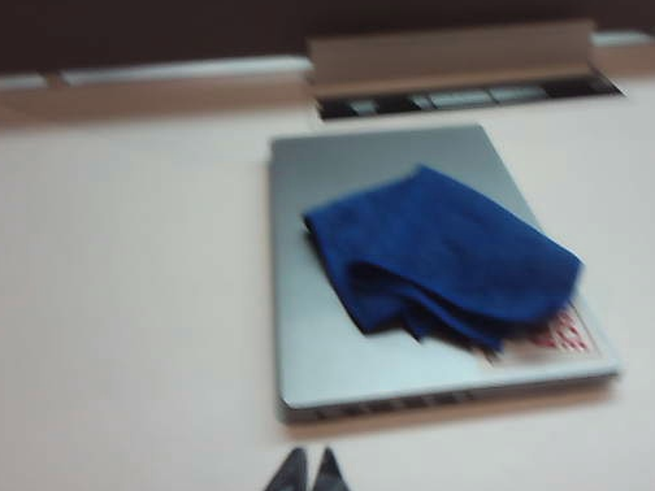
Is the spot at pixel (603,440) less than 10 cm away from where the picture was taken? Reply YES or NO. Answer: NO
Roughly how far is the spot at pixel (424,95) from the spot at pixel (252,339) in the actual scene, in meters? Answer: 0.420 m
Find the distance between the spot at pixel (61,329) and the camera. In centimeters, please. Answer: 46.2 cm
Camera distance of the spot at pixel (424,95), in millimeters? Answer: 725 mm
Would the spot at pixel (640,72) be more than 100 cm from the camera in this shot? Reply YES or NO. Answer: NO
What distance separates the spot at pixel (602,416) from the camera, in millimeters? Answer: 376 mm
